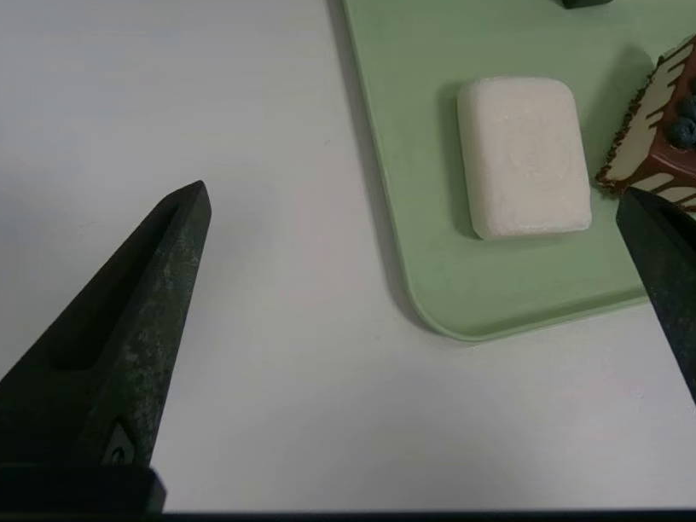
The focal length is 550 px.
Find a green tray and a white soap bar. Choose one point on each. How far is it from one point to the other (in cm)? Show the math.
Green tray: at (460, 17), depth ≈ 32.3 cm
White soap bar: at (528, 183), depth ≈ 27.7 cm
Offset across the image ≈ 10.4 cm
Depth offset = 32.3 - 27.7 = 4.6 cm
Total distance = √(offset across the image² + depth offset²) = √(10.4² + 4.6²) = 11.4 cm
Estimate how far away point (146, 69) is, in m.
0.284
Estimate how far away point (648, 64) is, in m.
0.339
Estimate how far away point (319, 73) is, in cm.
30.1
